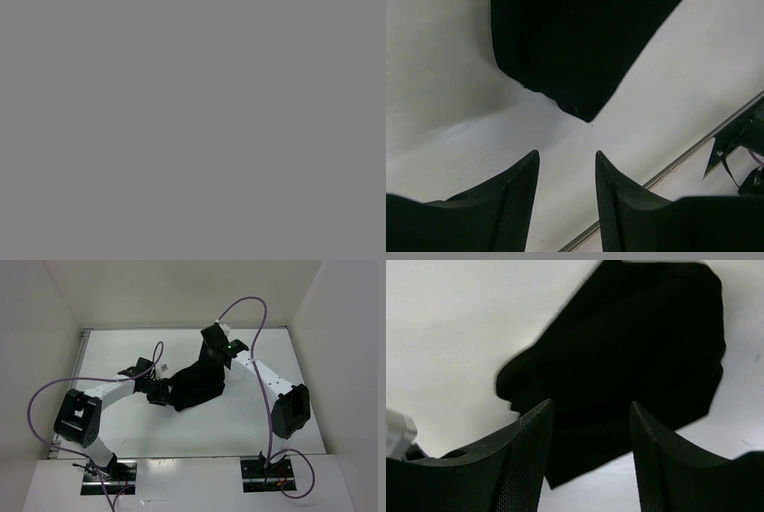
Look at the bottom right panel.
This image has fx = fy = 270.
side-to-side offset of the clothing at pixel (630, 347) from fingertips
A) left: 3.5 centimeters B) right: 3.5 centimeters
B)
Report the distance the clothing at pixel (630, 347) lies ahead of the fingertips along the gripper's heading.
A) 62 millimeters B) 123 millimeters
B)
